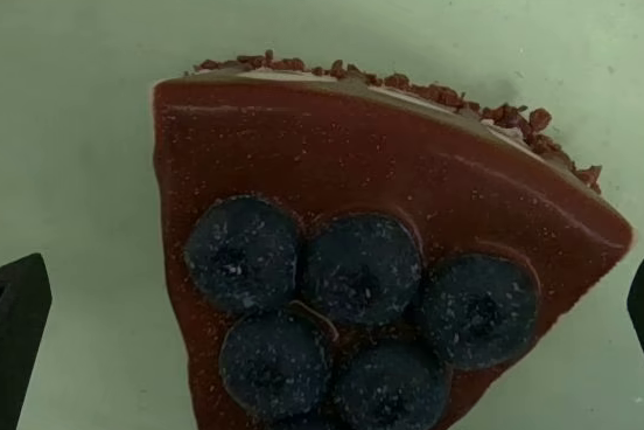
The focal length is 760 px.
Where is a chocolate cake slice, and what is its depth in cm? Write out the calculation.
Location: (391, 231)
Opposite edges: (188, 354), (594, 283)
Span in the image = √((594 - 188)² + (354 - 283)²) = 412 px
Real span ≈ 5.9 cm
Distance = focal length · real span / span in the image = 760 · 5.9 / 412 = 10.9 cm
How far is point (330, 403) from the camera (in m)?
0.111
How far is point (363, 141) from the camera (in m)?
0.102
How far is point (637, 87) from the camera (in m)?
0.137
